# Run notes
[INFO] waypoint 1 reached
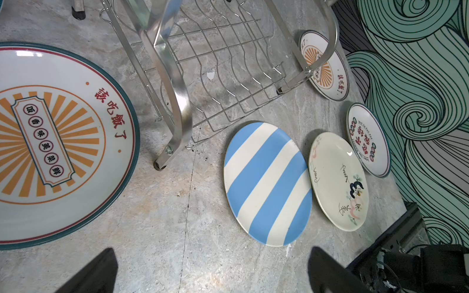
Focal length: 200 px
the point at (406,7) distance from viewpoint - 64 centimetres
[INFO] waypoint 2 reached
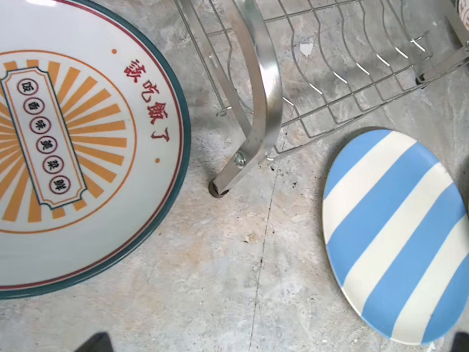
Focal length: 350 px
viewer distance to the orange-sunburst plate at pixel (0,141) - 26 centimetres
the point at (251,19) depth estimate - 16 centimetres
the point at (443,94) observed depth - 44 centimetres
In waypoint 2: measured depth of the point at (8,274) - 23 centimetres
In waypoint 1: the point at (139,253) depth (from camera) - 23 centimetres
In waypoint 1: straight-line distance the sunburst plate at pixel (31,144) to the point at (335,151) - 55 centimetres
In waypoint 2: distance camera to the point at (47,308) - 25 centimetres
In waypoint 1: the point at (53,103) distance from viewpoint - 21 centimetres
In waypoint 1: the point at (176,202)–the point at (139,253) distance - 7 centimetres
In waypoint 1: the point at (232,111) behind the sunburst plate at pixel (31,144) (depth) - 18 centimetres
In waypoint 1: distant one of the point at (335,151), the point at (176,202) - the point at (335,151)
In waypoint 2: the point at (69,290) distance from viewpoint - 25 centimetres
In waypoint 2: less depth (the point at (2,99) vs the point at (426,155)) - the point at (2,99)
